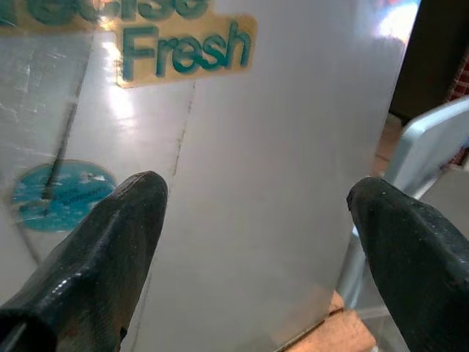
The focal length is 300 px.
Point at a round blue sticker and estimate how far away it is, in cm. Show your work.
Position in the image: (82, 183)
Opposite edges: (24, 225), (89, 163)
Size in pixels = √((89 − 24)² + (225 − 163)²) = 90 px
Actual size ≈ 6.7 cm
Depth = focal length × actual size / size in pixels = 300 × 6.7 / 90 = 22.3 cm
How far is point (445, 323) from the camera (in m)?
0.060
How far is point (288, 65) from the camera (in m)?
0.272
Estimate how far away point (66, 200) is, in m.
0.227
